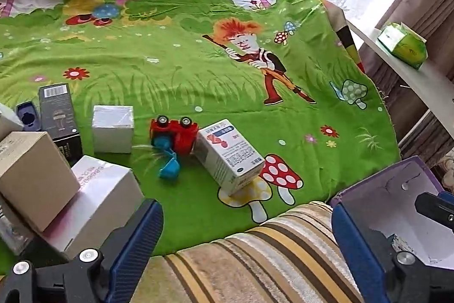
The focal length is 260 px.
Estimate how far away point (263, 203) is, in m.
0.287
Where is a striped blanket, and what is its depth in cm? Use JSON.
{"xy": [251, 298], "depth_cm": 14.6}
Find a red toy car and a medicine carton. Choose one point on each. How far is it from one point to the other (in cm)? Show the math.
Red toy car: pixel (174, 132), depth ≈ 27.4 cm
Medicine carton: pixel (229, 154), depth ≈ 26.6 cm
Difference in the image plane ≈ 6.4 cm
Depth difference = 27.4 - 26.6 = 0.8 cm
Distance = sqrt(difference in the image plane^2 + depth difference^2) = sqrt(6.4^2 + 0.8^2) = 6.4 cm
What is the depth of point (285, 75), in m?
0.507
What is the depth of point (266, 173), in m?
0.318
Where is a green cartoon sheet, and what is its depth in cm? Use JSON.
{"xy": [187, 75], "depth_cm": 39.3}
